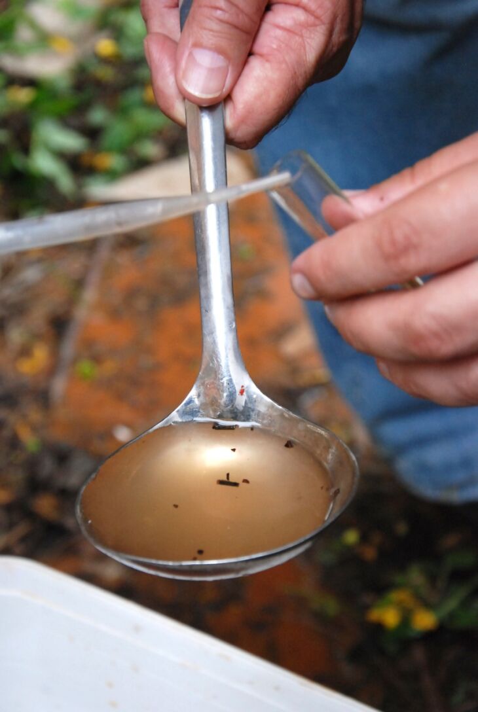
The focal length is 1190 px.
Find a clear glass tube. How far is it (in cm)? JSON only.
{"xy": [315, 199], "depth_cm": 38.8}
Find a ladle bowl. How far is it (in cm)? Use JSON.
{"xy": [208, 497], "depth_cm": 37.0}
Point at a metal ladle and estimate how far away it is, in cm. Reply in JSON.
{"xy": [216, 405], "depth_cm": 38.7}
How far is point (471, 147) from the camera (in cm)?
37.7
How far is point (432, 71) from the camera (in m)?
0.546
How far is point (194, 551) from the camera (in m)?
0.353
